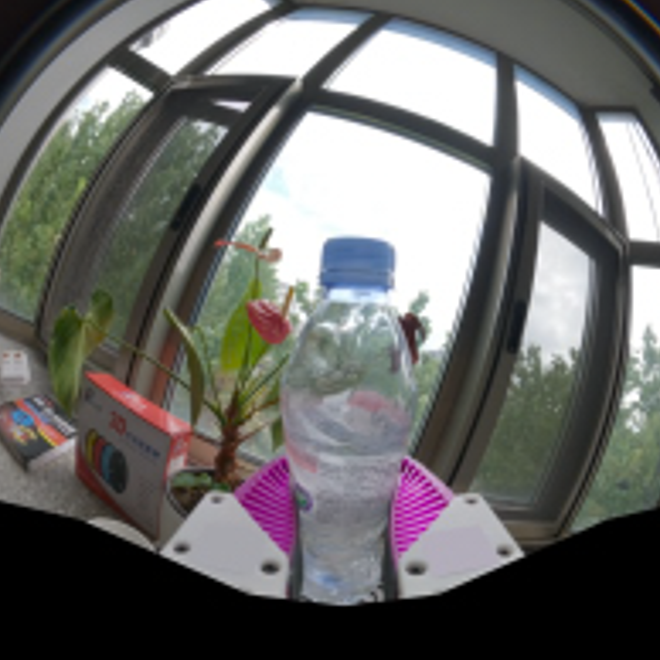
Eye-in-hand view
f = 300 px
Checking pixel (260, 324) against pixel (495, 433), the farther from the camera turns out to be pixel (495, 433).
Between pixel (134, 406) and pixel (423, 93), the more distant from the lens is pixel (423, 93).
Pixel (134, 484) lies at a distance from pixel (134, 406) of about 124 millimetres.
